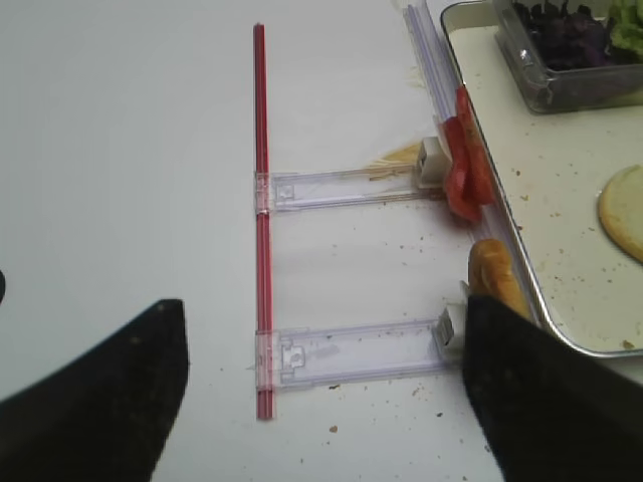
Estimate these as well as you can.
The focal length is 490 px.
Which way is the tray at column 555, row 161 from the fingertips, left or right, and how far?
1) 19.5 centimeters right
2) 19.5 centimeters left
1) 19.5 centimeters right
What's the forward offset of the tray at column 555, row 161 from the fingertips along the tool axis?
1) 64.3 centimeters
2) 29.5 centimeters
2) 29.5 centimeters
